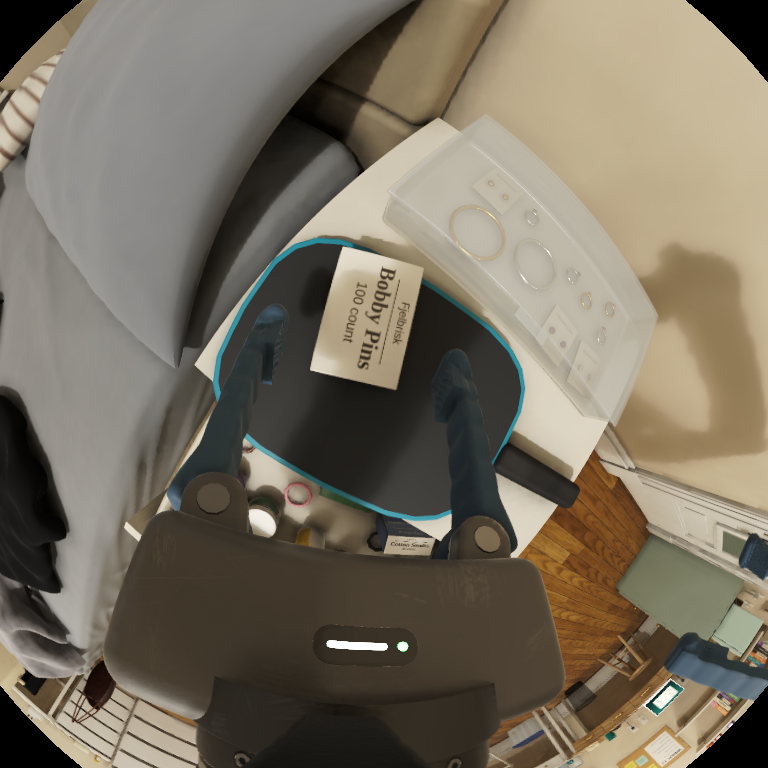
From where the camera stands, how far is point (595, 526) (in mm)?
1047

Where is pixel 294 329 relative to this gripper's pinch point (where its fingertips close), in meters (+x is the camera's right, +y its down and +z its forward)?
(-0.060, -0.023, 0.051)

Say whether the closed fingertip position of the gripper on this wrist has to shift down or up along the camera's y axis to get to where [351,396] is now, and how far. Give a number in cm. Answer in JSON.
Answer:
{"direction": "down", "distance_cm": 3.0}

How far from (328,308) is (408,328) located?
0.056m

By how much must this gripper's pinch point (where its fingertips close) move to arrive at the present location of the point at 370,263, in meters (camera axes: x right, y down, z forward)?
(0.003, -0.063, 0.018)

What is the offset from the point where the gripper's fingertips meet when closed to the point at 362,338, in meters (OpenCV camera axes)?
(-0.002, -0.010, 0.020)

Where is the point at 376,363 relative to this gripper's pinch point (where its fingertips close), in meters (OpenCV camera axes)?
(0.007, 0.007, 0.022)

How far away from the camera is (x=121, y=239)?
16.9 cm

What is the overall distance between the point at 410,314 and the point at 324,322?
5.9 centimetres

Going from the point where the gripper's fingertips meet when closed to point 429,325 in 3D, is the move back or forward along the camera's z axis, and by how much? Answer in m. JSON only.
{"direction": "forward", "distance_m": 0.066}

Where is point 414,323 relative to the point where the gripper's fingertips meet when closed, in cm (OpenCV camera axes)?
(3.7, -3.0, 6.4)

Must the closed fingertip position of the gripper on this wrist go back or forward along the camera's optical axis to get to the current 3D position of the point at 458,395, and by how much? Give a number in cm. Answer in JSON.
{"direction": "back", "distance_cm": 2.8}

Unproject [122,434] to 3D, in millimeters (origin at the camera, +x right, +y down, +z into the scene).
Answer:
(-364, 70, 291)

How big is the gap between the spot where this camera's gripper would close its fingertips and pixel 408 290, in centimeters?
5.8

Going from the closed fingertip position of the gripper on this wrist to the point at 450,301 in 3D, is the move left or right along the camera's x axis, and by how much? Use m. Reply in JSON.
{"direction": "right", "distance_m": 0.070}

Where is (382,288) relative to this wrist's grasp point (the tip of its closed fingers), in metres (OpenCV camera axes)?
(0.011, -0.045, 0.020)

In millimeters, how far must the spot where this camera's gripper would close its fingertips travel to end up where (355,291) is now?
46

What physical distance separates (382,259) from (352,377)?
85 mm

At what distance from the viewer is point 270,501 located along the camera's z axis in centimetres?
41.1

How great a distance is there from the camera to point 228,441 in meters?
0.082
